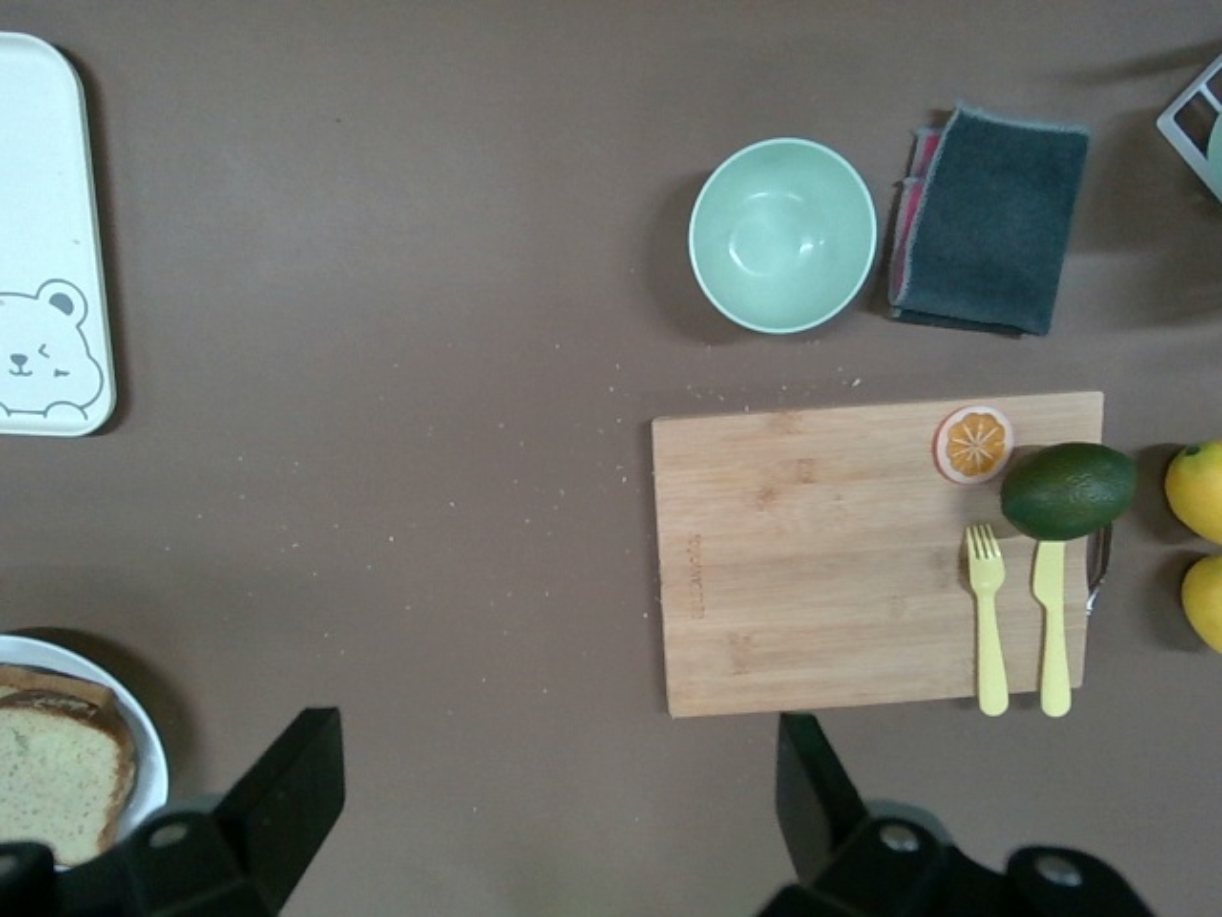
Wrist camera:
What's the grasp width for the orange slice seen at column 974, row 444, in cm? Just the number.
5.7

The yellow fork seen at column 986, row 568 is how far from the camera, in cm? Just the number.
54.3

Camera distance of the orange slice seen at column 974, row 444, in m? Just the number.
0.532

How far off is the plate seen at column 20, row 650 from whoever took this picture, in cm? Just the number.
55.3

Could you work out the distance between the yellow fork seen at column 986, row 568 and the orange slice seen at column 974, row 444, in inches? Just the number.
3.7

